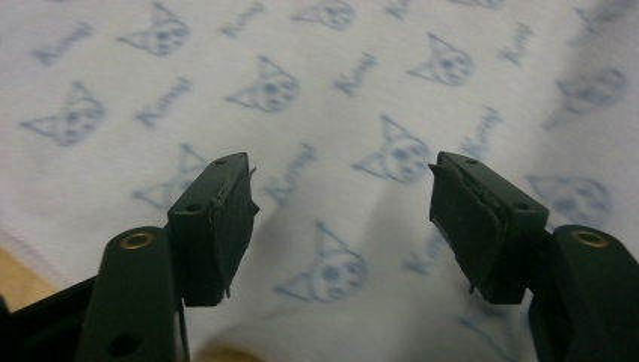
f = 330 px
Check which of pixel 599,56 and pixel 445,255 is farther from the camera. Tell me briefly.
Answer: Pixel 599,56 is more distant.
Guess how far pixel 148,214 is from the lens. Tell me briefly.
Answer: 137 mm, roughly.
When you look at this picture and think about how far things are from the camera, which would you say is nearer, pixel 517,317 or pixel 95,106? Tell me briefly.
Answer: Pixel 517,317, it seems.
